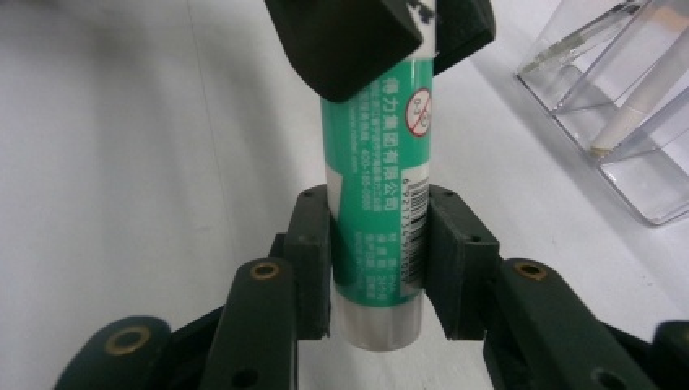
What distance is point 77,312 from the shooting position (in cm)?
12.3

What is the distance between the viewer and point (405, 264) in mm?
87

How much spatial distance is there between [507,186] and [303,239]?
146 millimetres

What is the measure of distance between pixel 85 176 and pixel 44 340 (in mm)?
68

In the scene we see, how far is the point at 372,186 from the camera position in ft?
0.261

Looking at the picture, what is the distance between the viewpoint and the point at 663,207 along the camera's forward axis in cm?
17.9

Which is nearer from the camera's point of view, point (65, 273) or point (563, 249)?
point (65, 273)

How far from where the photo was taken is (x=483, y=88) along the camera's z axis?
22.8 centimetres

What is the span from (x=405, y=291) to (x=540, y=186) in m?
0.137

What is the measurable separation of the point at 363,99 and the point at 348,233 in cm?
3.2

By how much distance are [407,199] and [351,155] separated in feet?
0.054

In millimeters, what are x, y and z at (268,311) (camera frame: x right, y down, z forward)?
(-12, 19, 59)

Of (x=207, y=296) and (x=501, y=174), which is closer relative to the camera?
(x=207, y=296)

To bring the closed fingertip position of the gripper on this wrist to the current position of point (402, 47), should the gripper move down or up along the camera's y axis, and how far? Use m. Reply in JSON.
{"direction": "up", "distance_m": 0.035}

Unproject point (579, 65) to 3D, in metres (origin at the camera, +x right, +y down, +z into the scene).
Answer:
(0.133, -0.073, 0.197)

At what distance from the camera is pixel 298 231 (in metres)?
0.079

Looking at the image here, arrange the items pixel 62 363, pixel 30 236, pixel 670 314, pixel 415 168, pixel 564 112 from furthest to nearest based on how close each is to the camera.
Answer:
pixel 564 112
pixel 670 314
pixel 30 236
pixel 62 363
pixel 415 168

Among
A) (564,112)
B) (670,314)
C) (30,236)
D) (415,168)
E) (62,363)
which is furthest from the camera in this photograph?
(564,112)

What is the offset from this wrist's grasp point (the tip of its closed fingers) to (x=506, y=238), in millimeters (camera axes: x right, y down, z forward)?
(68, 12, 55)

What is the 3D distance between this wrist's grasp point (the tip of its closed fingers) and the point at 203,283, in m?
0.071

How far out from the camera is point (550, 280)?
6.7 centimetres

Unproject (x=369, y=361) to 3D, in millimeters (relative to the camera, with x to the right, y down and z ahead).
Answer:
(10, 61, 129)

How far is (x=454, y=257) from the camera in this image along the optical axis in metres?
0.075

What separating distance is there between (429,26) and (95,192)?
14.8cm

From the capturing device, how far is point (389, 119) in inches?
2.89

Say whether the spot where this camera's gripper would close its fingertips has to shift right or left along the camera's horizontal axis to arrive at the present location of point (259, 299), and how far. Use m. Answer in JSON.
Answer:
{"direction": "left", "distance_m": 0.024}

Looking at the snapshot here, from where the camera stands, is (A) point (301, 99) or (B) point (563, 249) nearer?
(B) point (563, 249)
